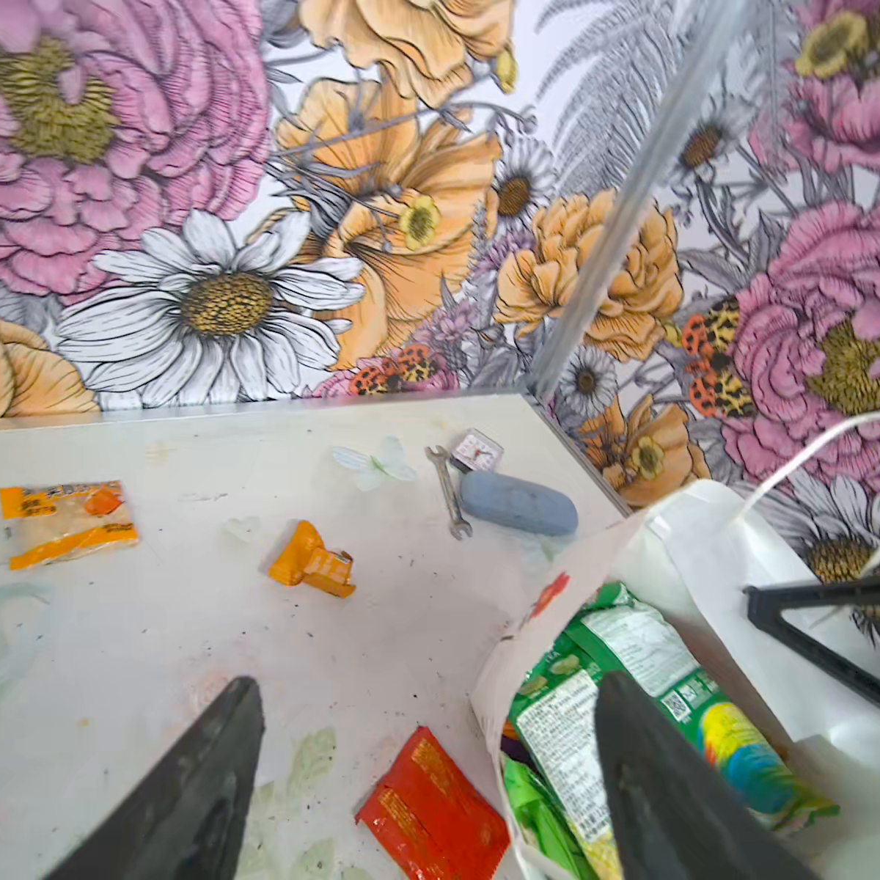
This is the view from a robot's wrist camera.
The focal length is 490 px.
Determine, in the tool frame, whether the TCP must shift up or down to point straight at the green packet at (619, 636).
down

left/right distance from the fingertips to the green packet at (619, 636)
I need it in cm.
11.5 to the right

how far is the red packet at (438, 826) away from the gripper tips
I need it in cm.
36.2

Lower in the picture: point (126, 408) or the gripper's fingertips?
the gripper's fingertips

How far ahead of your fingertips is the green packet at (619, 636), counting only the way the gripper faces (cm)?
15.0

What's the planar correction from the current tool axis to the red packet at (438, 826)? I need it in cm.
0.7 to the right, then 33.2 down

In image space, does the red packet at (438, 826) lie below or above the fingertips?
below

